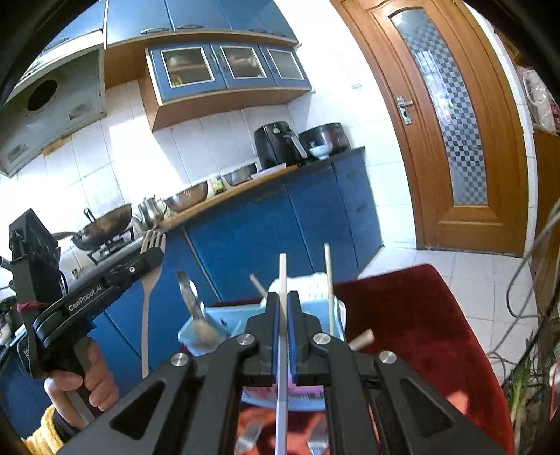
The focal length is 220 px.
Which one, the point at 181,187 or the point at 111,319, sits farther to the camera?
the point at 181,187

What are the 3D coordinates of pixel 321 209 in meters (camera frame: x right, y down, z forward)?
(0.211, -0.173, 1.087)

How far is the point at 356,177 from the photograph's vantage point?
1.291m

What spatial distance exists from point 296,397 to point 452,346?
22.7 centimetres

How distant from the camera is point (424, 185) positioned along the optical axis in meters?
1.130

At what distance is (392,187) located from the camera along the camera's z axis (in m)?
1.321

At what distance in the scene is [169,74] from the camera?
69.6cm

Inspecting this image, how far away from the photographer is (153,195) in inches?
36.56

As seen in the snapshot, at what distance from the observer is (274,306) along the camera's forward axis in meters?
0.107

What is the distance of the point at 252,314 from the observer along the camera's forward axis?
9.82 inches

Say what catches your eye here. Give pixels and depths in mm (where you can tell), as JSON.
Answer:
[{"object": "metal spoon", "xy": [191, 301], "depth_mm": 265}, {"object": "pale blue plastic utensil holder", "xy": [217, 315], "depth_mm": 272}, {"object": "dark red flower-patterned table cover", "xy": [420, 333], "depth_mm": 256}, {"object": "thin white plastic chopstick", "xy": [282, 336]}]

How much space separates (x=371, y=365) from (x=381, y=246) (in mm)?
1697

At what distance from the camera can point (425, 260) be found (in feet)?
3.997

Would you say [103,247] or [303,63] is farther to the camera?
[303,63]

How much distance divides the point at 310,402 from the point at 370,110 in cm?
151.7

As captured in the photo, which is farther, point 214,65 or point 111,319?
point 214,65

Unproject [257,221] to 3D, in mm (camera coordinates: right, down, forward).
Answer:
(-94, -85, 842)

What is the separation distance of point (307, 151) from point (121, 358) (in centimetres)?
134.2
